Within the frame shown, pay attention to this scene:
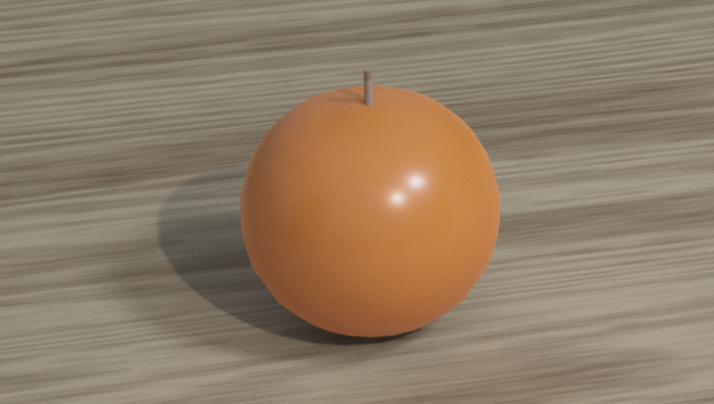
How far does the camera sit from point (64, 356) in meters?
0.679

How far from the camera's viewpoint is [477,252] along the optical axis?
2.180 feet

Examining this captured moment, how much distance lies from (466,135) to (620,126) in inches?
5.32

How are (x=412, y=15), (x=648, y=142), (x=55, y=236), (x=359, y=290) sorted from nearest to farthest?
(x=359, y=290), (x=55, y=236), (x=648, y=142), (x=412, y=15)

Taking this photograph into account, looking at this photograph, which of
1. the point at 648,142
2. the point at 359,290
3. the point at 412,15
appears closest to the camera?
the point at 359,290

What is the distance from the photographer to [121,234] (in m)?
0.737

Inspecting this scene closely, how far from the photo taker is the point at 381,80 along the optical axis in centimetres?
82.3

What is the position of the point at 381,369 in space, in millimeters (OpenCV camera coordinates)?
(7, 45, 672)

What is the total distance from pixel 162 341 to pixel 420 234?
0.084 meters

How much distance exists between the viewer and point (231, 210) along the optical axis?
29.46 inches

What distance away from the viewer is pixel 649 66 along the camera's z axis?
83.0 centimetres

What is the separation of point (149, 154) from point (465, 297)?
0.145 meters

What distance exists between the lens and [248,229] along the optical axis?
2.196 ft

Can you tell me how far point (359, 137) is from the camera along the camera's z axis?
65.4 cm

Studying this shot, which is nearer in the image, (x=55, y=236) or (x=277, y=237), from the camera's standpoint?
(x=277, y=237)

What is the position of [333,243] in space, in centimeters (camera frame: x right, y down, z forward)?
(-0.6, 1.1, 64.9)

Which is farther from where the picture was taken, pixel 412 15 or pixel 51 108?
pixel 412 15

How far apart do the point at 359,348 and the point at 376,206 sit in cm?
5.2

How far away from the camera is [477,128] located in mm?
793

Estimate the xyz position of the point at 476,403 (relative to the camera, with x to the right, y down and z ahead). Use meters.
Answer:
(0.031, 0.053, 0.657)

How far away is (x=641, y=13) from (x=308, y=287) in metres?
0.252

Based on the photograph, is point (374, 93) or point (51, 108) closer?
point (374, 93)

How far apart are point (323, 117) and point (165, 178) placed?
116mm
